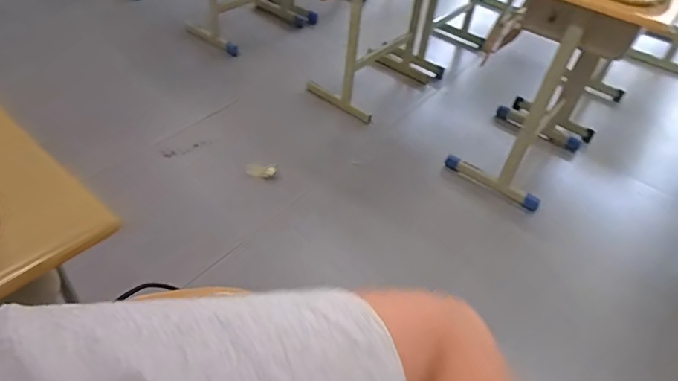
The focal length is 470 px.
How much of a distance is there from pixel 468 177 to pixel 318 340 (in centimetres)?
173.0

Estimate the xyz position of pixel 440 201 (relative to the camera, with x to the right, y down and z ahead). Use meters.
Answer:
(0.416, 0.044, 1.942)

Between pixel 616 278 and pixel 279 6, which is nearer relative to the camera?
pixel 616 278

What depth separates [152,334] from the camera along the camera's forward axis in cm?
17.6

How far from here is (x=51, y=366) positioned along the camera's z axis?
147mm

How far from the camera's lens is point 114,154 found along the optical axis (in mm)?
1759

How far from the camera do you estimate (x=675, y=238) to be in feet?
6.38

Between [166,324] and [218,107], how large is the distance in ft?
6.32

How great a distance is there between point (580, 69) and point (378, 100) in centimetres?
91.8

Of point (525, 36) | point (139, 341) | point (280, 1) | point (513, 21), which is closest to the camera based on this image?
point (139, 341)

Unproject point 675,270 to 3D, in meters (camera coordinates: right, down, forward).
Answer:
(1.357, 0.322, 1.912)

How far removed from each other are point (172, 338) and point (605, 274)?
7.773ft

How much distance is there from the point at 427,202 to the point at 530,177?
0.46 metres

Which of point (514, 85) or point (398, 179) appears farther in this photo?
point (514, 85)

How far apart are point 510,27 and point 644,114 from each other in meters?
1.28

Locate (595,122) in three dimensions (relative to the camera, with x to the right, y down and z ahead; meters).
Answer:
(1.315, -0.348, 2.426)

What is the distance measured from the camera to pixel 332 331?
0.24 meters

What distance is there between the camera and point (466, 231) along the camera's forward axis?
191.1 centimetres

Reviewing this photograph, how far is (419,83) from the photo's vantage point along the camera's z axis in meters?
2.43

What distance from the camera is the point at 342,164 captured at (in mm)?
1727

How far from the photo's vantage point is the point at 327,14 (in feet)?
8.71

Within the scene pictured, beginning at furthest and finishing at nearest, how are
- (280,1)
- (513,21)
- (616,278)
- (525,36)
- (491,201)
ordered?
(280,1) → (525,36) → (616,278) → (491,201) → (513,21)
